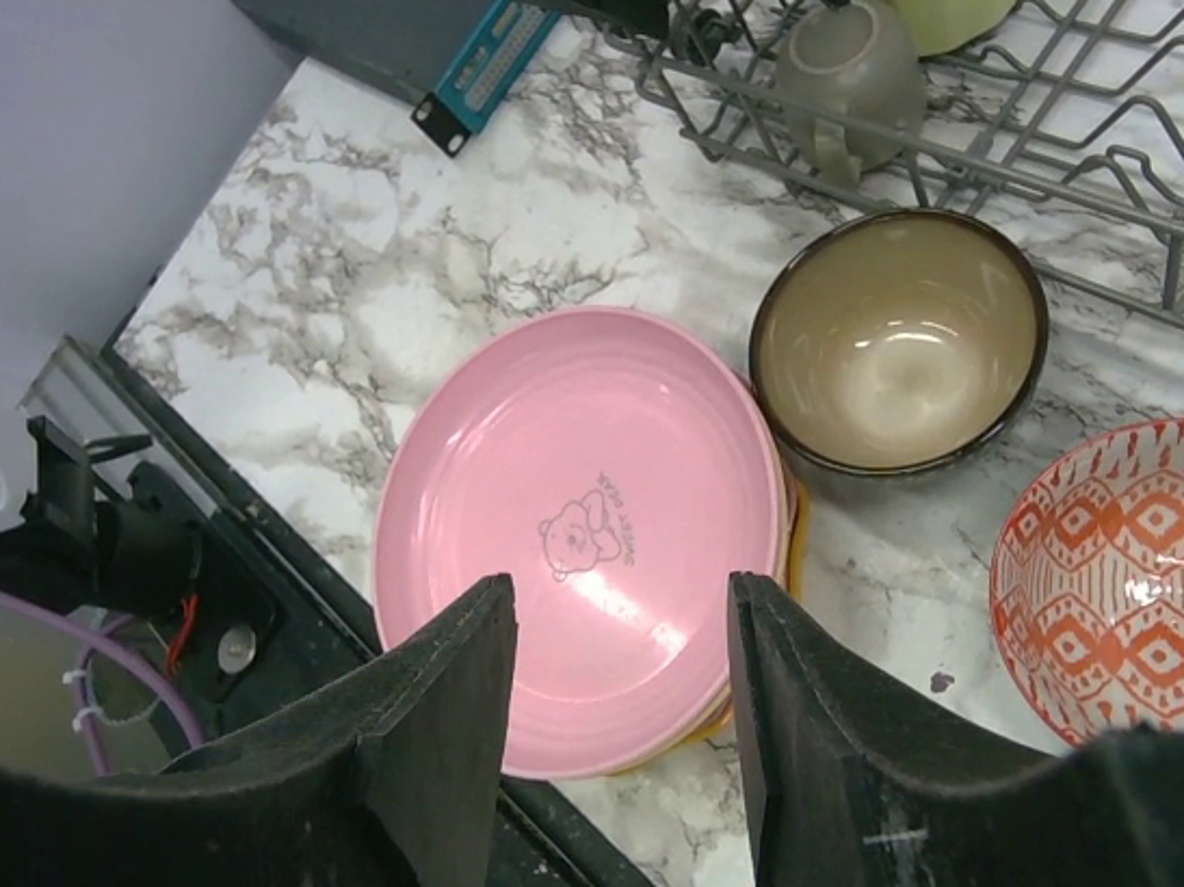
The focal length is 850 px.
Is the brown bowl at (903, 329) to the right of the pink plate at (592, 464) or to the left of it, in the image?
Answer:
Right
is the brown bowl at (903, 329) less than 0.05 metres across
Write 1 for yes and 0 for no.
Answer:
0
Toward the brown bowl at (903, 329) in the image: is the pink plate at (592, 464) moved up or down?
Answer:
Up
